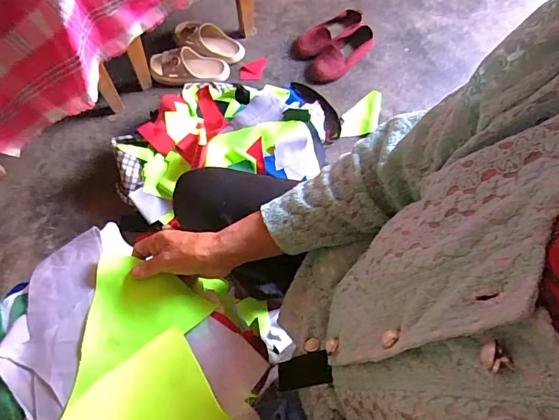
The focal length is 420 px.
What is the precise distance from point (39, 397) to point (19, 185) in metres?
0.79

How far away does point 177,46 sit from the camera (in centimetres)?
117.7

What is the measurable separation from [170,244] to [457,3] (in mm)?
1286

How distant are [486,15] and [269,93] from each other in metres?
0.75

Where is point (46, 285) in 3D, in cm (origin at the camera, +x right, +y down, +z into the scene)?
(-27.4, 8.8, 48.0)

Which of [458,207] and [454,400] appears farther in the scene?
[458,207]

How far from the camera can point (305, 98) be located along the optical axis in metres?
1.09

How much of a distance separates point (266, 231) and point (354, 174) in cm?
11.2

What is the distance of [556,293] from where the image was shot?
202mm

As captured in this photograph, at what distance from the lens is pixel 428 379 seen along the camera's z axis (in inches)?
10.20

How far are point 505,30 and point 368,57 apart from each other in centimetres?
45.4

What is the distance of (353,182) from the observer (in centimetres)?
43.4

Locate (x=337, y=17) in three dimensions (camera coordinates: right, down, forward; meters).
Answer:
(0.168, -0.557, 1.216)

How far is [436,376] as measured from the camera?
0.25 m

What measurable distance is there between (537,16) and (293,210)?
0.869 ft

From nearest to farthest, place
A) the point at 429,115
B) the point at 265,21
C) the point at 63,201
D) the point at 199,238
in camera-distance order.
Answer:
the point at 429,115 → the point at 199,238 → the point at 63,201 → the point at 265,21

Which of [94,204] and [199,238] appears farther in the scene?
[94,204]

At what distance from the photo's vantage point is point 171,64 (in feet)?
3.71

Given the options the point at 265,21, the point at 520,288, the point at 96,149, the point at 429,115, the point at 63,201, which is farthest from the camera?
the point at 265,21

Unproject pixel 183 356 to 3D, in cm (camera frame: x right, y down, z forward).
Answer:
(-7.7, 11.6, 32.9)

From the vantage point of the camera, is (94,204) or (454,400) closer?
(454,400)

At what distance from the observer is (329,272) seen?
47.6cm

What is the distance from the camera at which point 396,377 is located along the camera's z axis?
0.939 ft
